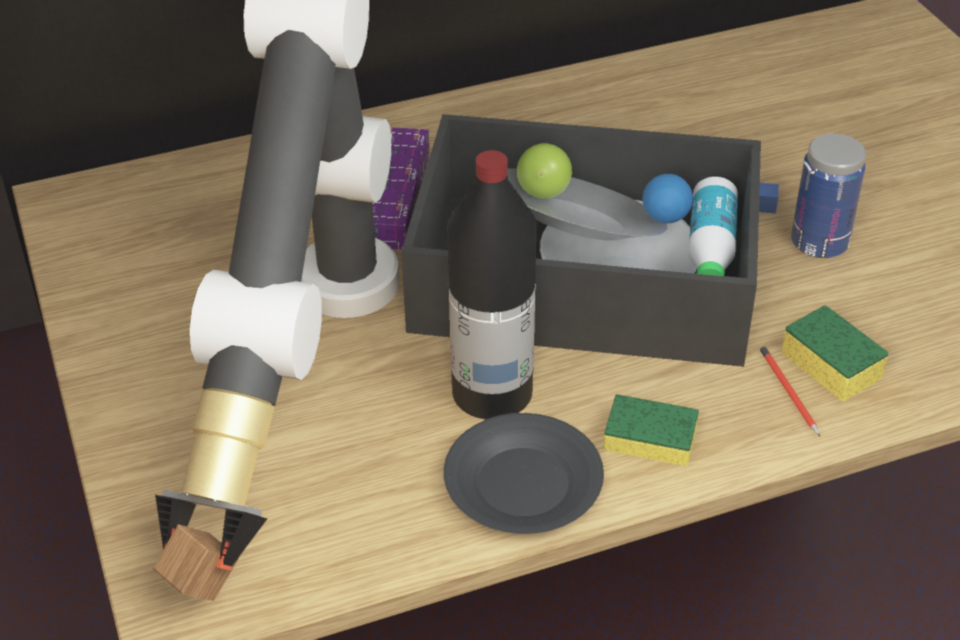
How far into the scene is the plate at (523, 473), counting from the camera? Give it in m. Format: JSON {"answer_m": 1.54}
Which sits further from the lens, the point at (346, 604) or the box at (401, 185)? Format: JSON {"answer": "box at (401, 185)"}
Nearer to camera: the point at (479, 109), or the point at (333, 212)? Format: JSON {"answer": "point at (333, 212)"}
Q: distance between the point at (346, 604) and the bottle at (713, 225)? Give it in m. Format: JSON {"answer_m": 0.59}
